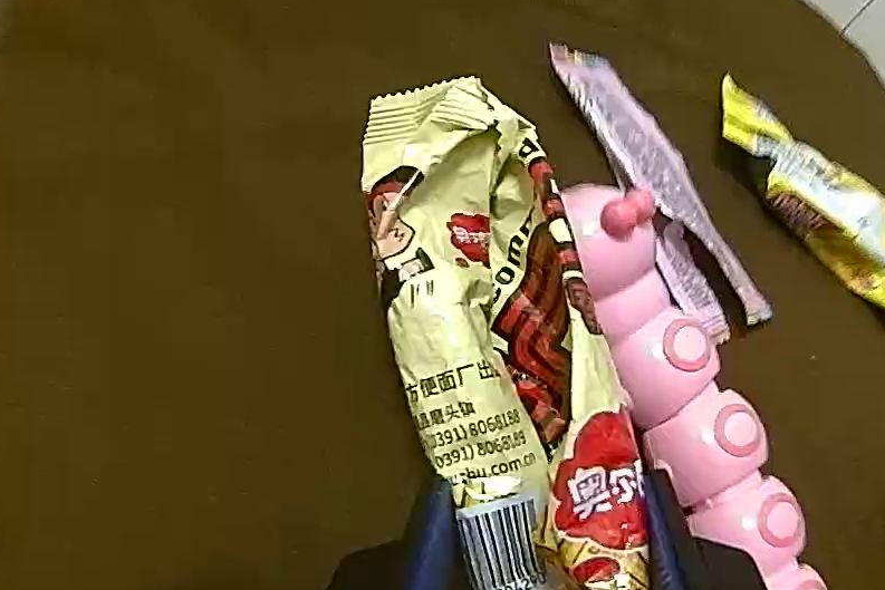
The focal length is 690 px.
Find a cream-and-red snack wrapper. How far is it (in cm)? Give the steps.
Pixel: (512, 387)
Opposite edges: (434, 469), (624, 408)
Span in pixels = √((624 - 434)² + (469 - 408)²) = 200 px
True span ≈ 3.3 cm
Distance = focal length · true span / span in pixels = 690 · 3.3 / 200 = 11.4 cm
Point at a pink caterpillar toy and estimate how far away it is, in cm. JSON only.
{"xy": [704, 437], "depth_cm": 15.9}
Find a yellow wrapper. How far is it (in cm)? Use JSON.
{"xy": [823, 201], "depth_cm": 25.3}
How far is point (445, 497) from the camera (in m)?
0.107
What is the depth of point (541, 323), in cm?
11.8
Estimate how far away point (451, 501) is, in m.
0.108
